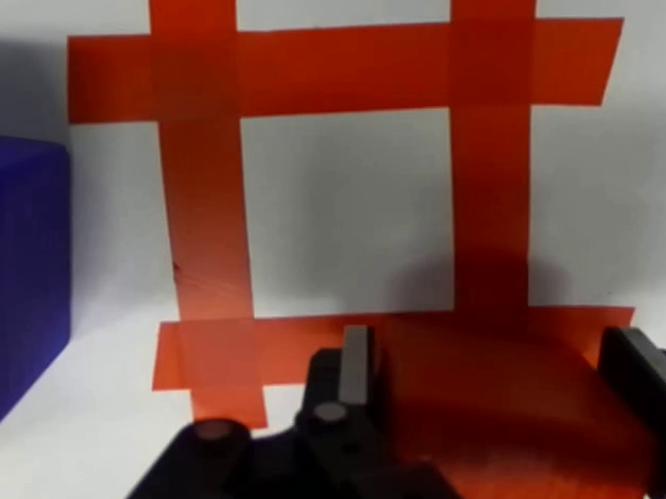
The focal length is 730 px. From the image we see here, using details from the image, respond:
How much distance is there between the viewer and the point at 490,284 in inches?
6.89

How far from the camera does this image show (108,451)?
0.19 m

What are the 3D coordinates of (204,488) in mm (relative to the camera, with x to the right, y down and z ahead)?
(-18, 34, 104)

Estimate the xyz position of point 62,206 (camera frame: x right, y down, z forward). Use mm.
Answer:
(-60, -9, 163)

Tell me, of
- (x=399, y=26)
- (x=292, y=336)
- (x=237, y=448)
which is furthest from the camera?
(x=292, y=336)

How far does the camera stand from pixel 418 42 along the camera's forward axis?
0.16 meters

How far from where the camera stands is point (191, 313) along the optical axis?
0.18m

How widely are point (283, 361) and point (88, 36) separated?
86 millimetres

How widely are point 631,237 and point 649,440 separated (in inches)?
2.22

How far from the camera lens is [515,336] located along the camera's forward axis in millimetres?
175

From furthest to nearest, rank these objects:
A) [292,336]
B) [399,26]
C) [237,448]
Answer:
[292,336]
[399,26]
[237,448]

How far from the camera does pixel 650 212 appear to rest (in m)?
0.17

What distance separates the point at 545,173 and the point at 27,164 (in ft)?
0.36

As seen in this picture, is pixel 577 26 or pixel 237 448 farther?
pixel 577 26

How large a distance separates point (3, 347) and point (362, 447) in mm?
73

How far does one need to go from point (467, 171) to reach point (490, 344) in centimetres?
4.0

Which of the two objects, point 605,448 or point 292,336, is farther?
point 292,336

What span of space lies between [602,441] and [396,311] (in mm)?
60

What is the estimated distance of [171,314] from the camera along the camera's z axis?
0.18 meters

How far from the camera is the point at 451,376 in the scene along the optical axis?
147 millimetres

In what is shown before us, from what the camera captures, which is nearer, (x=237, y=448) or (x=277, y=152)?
(x=237, y=448)

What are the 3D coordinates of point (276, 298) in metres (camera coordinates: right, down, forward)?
(-0.014, 0.012, 0.176)

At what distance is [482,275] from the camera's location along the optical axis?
174 mm
